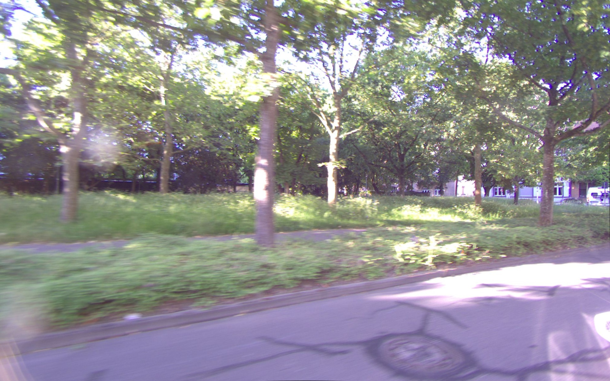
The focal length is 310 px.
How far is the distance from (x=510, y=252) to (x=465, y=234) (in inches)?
61.3

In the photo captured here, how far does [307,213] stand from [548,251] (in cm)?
745

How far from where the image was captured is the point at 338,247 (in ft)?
21.8

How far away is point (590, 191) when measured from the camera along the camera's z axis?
33.2 metres

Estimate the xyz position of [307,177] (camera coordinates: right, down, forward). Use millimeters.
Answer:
(6, -855, 17998)

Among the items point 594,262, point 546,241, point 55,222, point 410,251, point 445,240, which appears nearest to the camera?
point 410,251

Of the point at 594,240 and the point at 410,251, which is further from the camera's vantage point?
the point at 594,240

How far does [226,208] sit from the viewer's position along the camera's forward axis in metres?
12.5

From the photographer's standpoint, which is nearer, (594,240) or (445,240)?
(445,240)

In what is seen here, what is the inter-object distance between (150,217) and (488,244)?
9.52 m

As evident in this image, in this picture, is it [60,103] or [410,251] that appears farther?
[60,103]

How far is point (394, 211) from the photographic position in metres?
15.2

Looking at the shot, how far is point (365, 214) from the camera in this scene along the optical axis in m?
14.2

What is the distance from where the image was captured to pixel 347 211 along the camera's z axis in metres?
13.5

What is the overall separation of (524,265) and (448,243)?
192 cm

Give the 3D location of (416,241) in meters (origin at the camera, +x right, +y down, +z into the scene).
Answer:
(2.44, 1.04, 7.02)

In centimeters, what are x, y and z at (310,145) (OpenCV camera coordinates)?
(19, -267, 1832)

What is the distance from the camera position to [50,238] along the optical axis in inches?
294

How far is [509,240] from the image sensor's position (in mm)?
8012

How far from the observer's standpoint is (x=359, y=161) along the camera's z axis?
28.0 m

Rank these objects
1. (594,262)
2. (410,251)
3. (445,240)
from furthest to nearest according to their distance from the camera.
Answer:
1. (594,262)
2. (445,240)
3. (410,251)

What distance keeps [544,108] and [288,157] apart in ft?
42.8

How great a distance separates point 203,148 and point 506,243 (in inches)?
852
